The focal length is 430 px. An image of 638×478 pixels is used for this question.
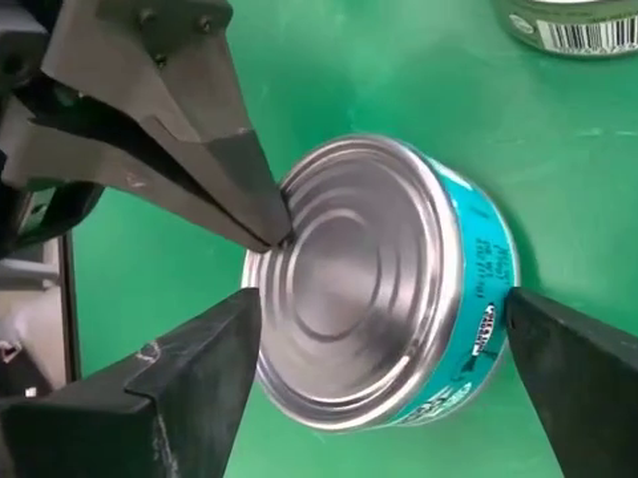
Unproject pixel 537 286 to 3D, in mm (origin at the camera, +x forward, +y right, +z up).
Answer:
(123, 65, -14)

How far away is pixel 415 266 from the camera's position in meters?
0.102

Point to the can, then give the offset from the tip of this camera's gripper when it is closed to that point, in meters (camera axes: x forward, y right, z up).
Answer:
[368, 319], offset (0.001, -0.007, -0.002)

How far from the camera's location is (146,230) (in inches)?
9.81

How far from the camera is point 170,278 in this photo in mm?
229

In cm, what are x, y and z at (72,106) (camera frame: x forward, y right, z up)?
(12.5, -6.8, 3.7)

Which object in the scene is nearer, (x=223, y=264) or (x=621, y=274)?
(x=621, y=274)

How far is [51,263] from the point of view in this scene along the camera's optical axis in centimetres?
30.8

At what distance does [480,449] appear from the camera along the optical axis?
0.414 ft

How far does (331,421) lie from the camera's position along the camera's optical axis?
0.360ft

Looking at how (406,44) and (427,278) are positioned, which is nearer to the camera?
(427,278)

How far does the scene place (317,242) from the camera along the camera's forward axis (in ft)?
0.410

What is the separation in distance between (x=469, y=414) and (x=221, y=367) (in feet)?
0.285

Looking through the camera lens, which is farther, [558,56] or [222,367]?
[558,56]

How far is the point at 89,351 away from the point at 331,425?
21.0 cm

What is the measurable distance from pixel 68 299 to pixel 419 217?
0.266m

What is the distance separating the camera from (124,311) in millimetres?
251

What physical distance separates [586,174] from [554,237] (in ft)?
0.066
